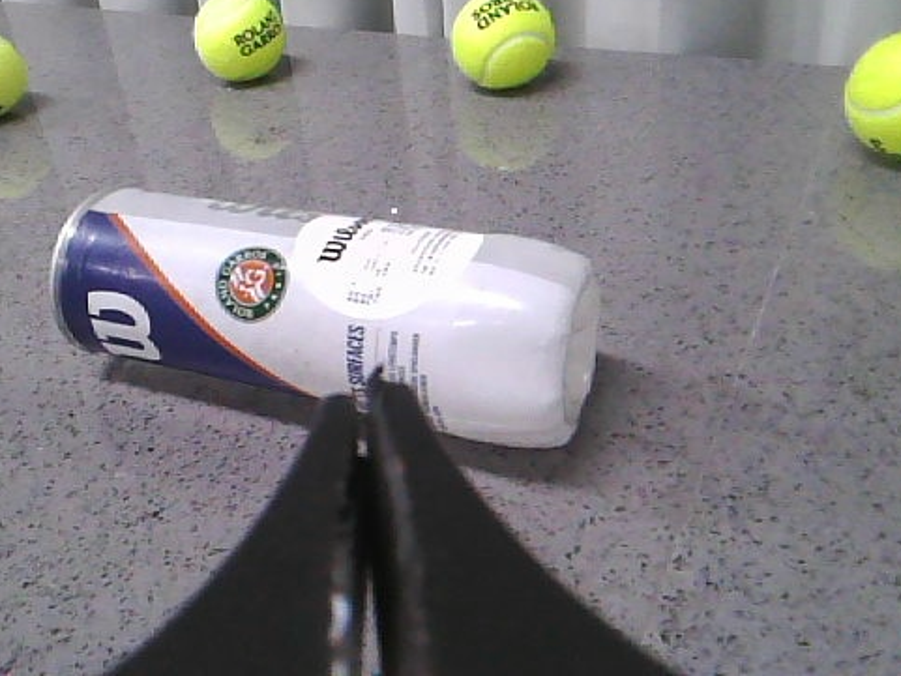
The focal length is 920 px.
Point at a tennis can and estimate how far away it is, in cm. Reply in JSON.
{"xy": [289, 300], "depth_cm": 33.7}
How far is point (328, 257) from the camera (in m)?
0.34
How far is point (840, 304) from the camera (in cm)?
38.8
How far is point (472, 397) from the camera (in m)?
0.31
